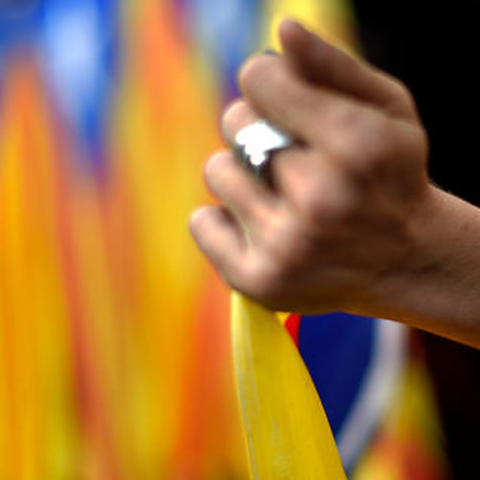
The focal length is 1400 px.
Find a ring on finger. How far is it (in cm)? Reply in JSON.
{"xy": [259, 147], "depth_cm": 47.3}
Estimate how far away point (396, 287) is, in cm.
48.6
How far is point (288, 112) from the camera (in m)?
0.455
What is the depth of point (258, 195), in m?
0.479
